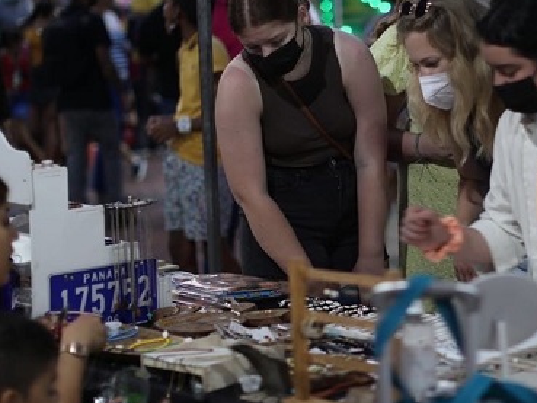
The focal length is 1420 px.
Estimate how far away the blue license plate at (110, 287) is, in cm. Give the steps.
Opposite edges: (49, 291), (157, 291)
True size ≈ 26.8 cm
Size in the image = 157 - 49 = 108 px
Depth = focal length × true size / size in the image = 1420 × 26.8 / 108 = 352.4 cm
